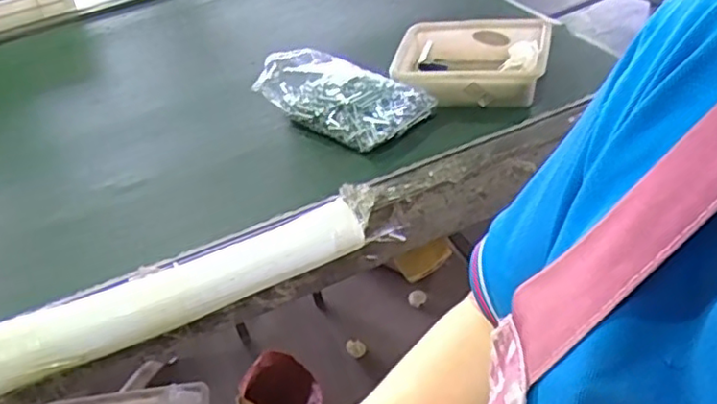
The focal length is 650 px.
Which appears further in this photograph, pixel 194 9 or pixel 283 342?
pixel 283 342

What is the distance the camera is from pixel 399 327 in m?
1.876

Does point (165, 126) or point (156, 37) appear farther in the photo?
point (156, 37)

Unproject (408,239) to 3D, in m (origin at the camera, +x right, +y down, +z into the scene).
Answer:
(0.070, 0.052, 0.916)

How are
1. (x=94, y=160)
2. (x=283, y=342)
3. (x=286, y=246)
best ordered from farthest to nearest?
(x=283, y=342)
(x=94, y=160)
(x=286, y=246)

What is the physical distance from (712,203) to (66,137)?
114.0 cm

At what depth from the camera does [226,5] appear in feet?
5.259

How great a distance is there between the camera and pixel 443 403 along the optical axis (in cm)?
32.9

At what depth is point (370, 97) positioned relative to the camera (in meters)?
0.993

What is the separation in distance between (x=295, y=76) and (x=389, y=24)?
381 mm

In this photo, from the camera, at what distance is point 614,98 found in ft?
0.911

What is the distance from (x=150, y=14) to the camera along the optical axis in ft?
5.276

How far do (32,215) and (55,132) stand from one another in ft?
0.762

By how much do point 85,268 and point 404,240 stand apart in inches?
16.90

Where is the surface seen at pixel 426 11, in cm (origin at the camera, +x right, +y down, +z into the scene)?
(14.5, -40.4, 139.6)

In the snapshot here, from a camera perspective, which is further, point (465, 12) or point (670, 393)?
point (465, 12)

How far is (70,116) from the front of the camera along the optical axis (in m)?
1.240

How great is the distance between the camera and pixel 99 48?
151.0 centimetres

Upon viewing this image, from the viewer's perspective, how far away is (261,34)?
1.425 metres

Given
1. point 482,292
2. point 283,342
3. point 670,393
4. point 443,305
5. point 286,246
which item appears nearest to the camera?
point 670,393

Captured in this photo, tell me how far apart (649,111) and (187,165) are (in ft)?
2.936

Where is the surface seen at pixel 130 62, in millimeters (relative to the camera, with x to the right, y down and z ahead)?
(-490, -299, 1388)

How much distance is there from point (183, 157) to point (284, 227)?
320 millimetres
